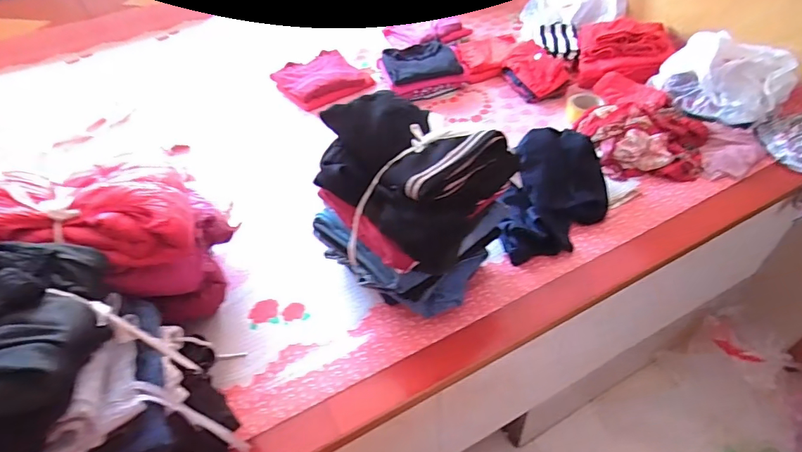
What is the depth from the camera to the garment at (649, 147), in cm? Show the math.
Opposite edges: (573, 127), (710, 133)
Physical span across the view: about 32.0 cm
Span in the image = sqrt((710 - 573)^2 + (133 - 127)^2) = 137 px
Focal length: about 450 px
Distance = focal length * physical span / span in the image = 450 * 32.0 / 137 = 105.1 cm
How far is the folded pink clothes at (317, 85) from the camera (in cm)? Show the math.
Opposite edges: (289, 101), (366, 70)
Physical span across the view: about 26.5 cm
Span in the image = sqrt((366 - 289)^2 + (101 - 70)^2) = 83 px
Distance = focal length * physical span / span in the image = 450 * 26.5 / 83 = 143.7 cm
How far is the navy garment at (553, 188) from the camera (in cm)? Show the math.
Opposite edges: (550, 127), (550, 256)
Physical span across the view: about 26.2 cm
Span in the image = 256 - 127 = 129 px
Distance = focal length * physical span / span in the image = 450 * 26.2 / 129 = 91.4 cm
